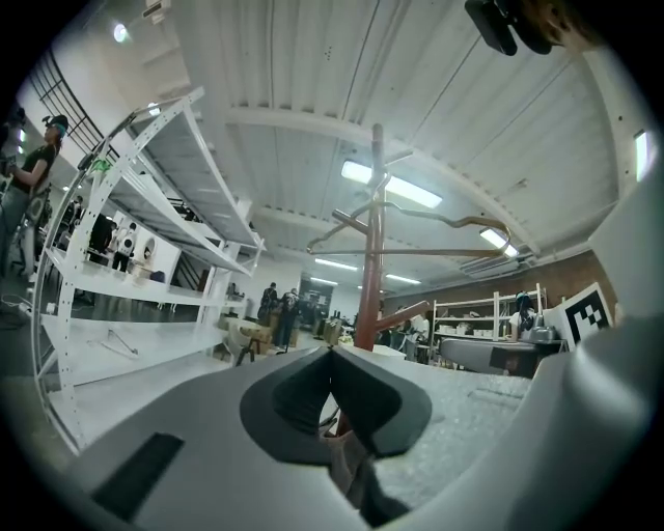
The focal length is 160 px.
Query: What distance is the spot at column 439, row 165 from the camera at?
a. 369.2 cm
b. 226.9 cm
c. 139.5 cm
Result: c
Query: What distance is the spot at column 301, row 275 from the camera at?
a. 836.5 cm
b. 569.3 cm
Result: b
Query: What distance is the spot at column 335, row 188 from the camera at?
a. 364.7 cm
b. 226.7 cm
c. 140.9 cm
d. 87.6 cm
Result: b
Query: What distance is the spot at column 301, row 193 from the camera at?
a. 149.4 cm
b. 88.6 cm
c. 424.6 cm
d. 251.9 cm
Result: d
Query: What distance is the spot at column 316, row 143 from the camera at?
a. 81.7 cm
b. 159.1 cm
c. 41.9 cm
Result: b
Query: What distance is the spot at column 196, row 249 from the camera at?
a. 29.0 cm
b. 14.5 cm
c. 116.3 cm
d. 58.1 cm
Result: c
